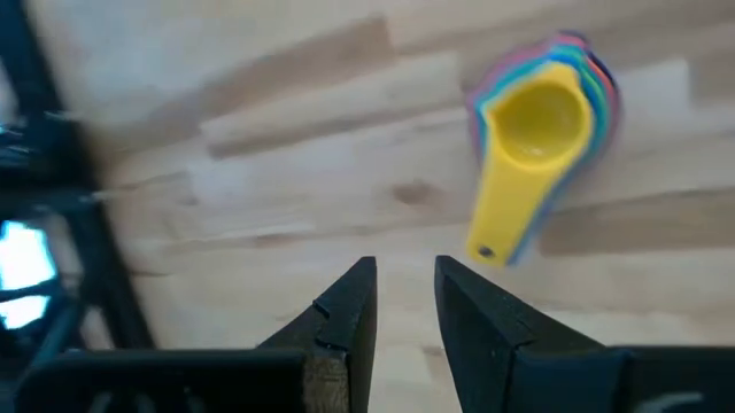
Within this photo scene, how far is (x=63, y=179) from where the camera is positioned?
48.9 centimetres

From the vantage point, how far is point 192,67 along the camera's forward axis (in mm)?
394

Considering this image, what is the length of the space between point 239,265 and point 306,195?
140mm

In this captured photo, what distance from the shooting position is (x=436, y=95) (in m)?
0.31

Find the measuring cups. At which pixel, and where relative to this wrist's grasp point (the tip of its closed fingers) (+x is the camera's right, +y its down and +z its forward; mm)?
[540,126], offset (89, -67, 111)

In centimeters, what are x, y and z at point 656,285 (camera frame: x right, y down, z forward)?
(21.6, 5.9, 28.1)

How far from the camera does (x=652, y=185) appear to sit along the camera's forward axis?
0.27 meters

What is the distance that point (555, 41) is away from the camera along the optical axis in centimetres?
26.4

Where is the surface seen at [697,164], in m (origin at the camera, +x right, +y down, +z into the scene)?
(0.222, -0.030, 0.252)

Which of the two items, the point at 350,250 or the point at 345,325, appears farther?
the point at 350,250

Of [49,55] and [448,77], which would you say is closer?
[448,77]

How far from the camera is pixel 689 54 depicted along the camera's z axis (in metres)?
0.24

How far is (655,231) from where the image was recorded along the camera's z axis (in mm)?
272

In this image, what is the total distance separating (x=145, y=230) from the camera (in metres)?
0.50

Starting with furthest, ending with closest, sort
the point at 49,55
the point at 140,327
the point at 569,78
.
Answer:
the point at 140,327, the point at 49,55, the point at 569,78

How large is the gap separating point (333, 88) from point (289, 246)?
0.575ft

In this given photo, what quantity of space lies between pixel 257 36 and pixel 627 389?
0.39 metres

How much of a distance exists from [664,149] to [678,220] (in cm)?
5.3
